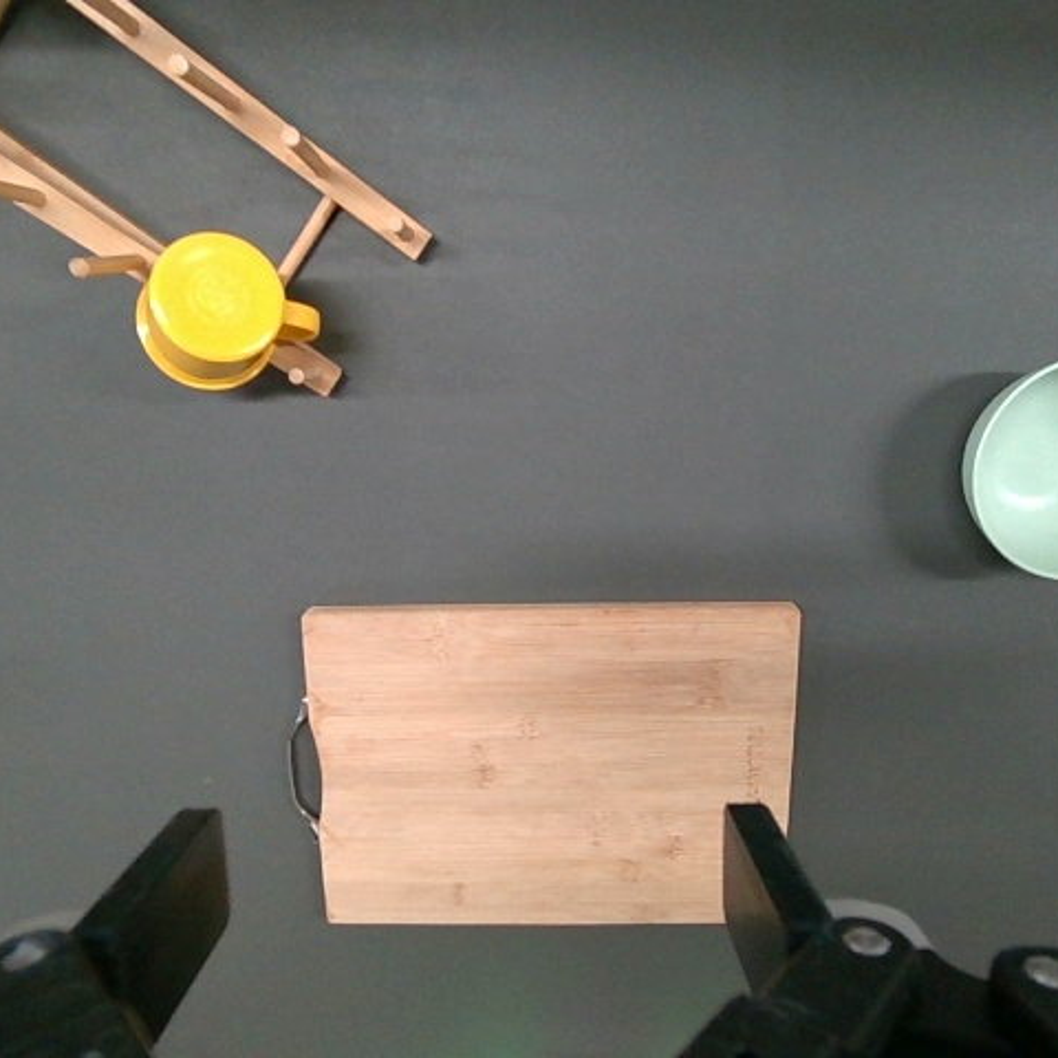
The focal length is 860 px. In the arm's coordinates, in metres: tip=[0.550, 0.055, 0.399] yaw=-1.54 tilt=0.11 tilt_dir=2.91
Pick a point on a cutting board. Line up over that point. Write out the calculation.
Cutting board: pixel (532, 765)
Spot straight below the gripper: (533, 511)
Gap right in the picture ≈ -0.005 m
Gap up in the picture ≈ -0.177 m
Picture right, in the arm's axes = (cos(yaw), sin(yaw)) = (cos(-1.54), sin(-1.54)) = (0.031, -1.000)
Picture up, in the arm's axes = (-sin(yaw), cos(yaw)) = (1.000, 0.031)
Move = gap right · picture right + gap up · picture up = -0.005 · (0.031, -1.000) + (-0.177) · (1.000, 0.031) = (-0.177, 0.000) m
Target = tip + move = (0.550, 0.055) + (-0.177, 0.000) = (0.373, 0.055) m
Length of the move = √((-0.177)² + 0.000²) = 0.177 m
Lined up before the move (within 0.02 m)? 0.177 ≥ 0.02, so no
